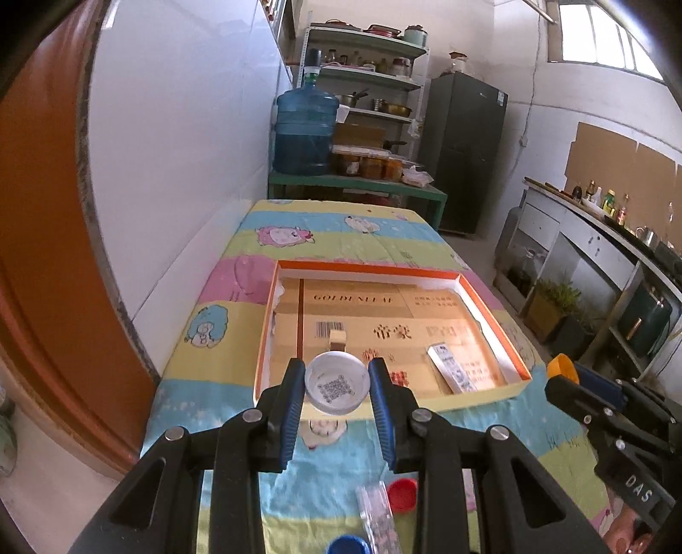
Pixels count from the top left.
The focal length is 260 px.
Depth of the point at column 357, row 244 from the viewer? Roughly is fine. Maybe 52 centimeters.
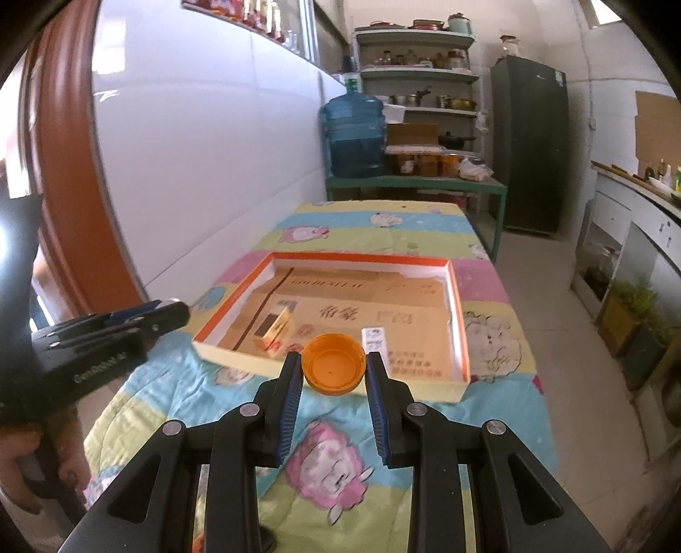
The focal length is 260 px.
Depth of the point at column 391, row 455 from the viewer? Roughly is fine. Maybe 7 centimeters.
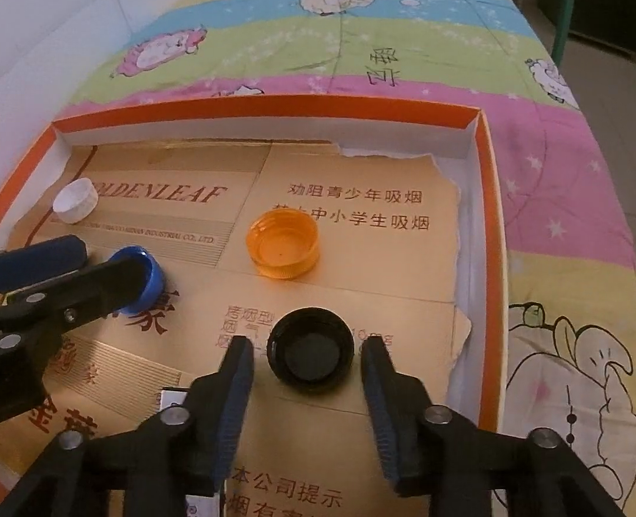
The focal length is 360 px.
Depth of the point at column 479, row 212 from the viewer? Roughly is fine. Maybe 14 centimeters.
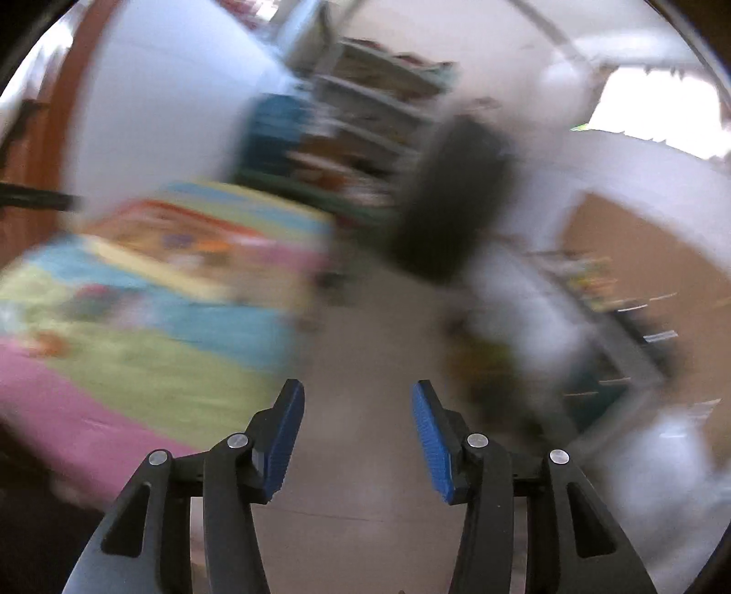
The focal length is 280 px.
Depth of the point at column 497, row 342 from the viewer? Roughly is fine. Maybe 133 centimeters.
